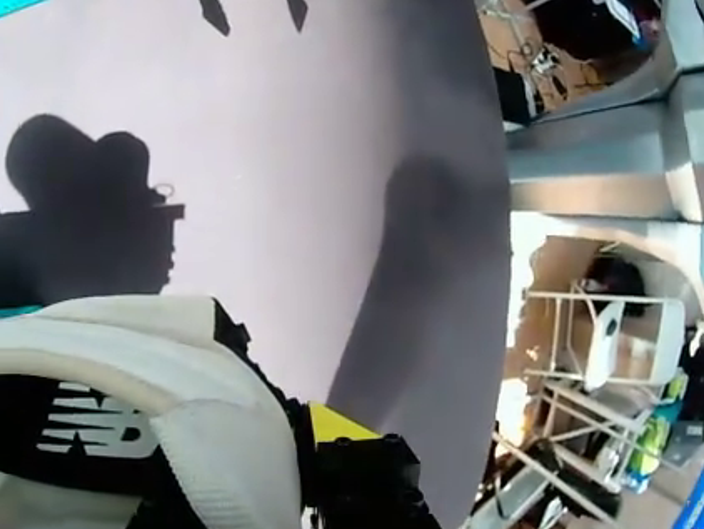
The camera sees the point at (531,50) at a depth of 152.8cm.
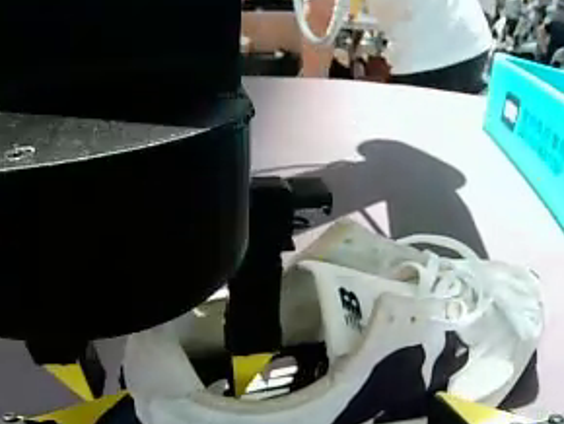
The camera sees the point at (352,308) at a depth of 17.9cm.
